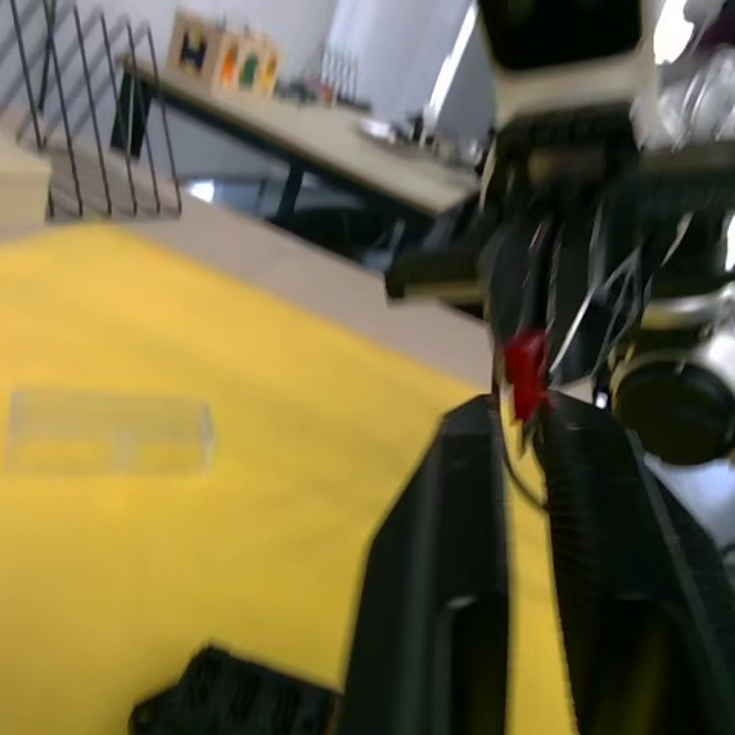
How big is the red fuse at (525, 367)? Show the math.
Real size: about 1.4 cm
Endpoints: (525, 331), (525, 420)
Size in pixels = 420 - 331 = 89 px
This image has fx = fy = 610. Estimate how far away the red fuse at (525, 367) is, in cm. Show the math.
Distance = focal length * real size / size in pixels = 610 * 1.4 / 89 = 9.6 cm
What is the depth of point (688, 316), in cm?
29.7
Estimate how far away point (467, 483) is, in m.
0.071
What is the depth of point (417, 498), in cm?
7.0
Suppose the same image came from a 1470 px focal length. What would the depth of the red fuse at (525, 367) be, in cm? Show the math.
Distance = focal length * real size / size in pixels = 1470 * 1.4 / 89 = 23.1 cm
